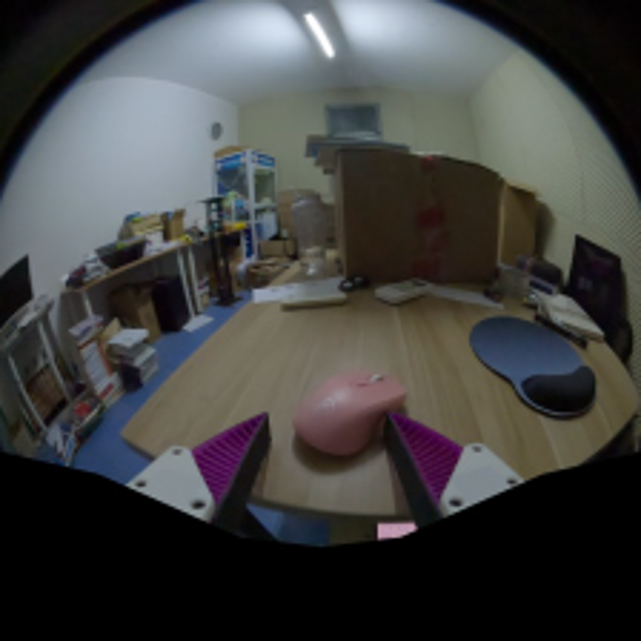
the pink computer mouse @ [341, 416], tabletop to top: 1.6 inches
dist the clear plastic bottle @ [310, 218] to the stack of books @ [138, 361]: 55.0 inches
